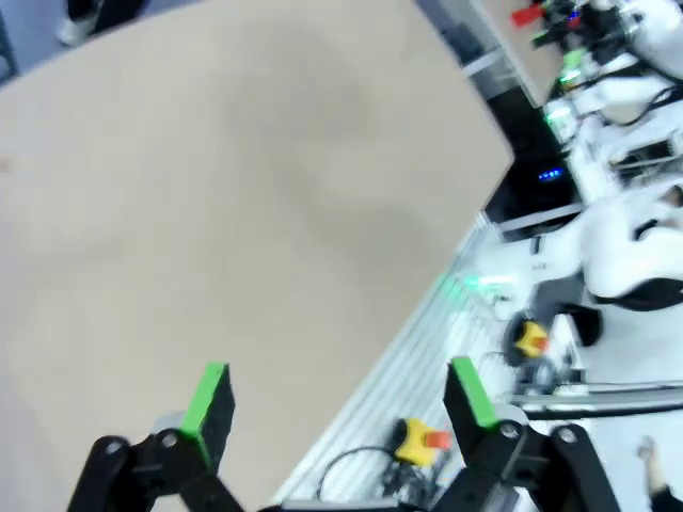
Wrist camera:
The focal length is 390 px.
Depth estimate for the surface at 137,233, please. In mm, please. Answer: 376
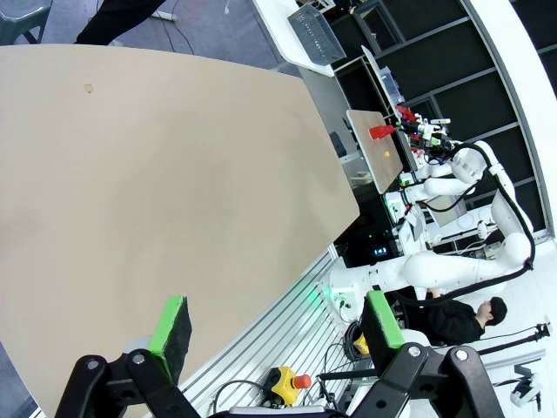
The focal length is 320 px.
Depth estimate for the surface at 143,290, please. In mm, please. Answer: 424
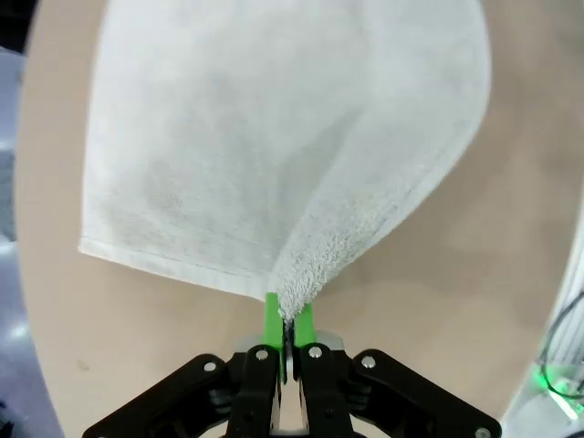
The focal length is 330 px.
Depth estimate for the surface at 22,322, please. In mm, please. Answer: 336
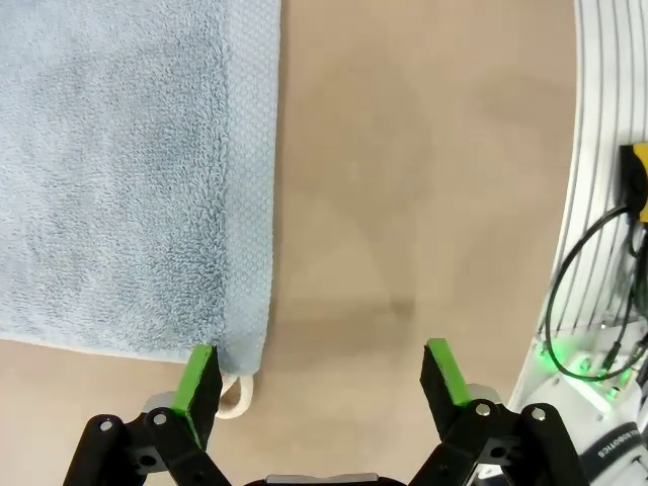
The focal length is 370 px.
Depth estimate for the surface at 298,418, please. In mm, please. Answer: 170
